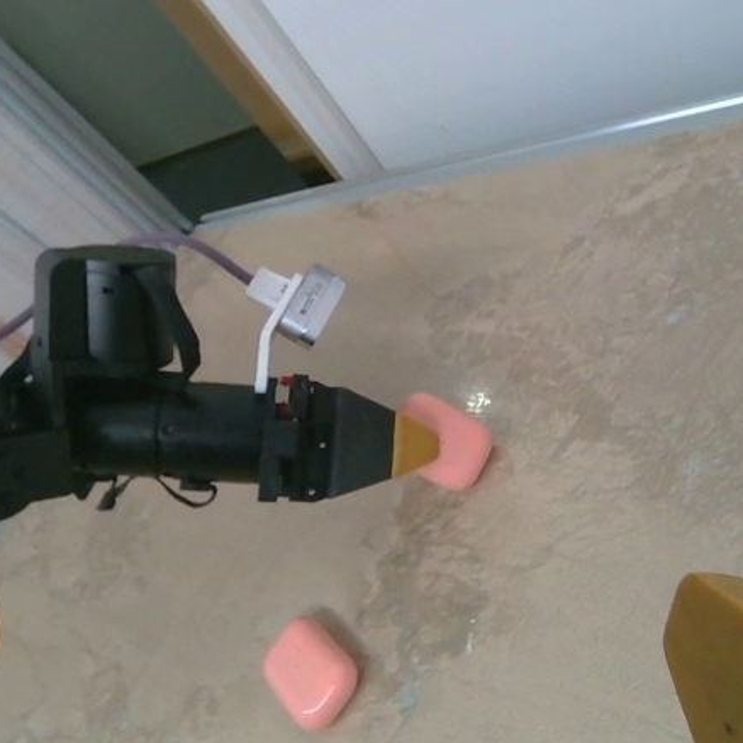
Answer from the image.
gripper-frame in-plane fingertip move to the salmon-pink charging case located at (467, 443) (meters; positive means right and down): (+0.077, +0.136)
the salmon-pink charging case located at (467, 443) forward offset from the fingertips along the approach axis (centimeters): 25.6
